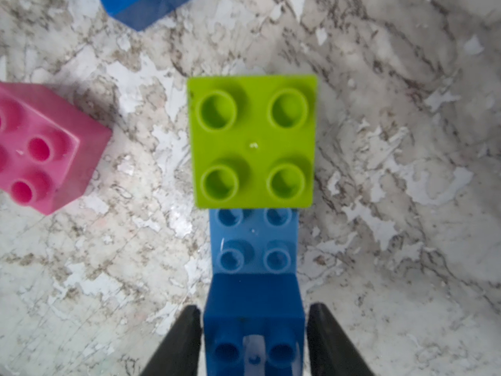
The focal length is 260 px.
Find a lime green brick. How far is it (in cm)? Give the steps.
Pixel: (252, 116)
Edge pixels: (191, 142), (314, 141)
Size in the image = √((314 - 191)² + (142 - 141)²) = 123 px
Real size ≈ 3.4 cm
Depth = focal length × real size / size in the image = 260 × 3.4 / 123 = 7.2 cm
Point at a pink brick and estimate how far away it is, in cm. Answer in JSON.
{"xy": [38, 143], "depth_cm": 8.5}
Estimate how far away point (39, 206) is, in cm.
9.2
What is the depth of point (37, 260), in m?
0.120
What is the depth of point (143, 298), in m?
0.124
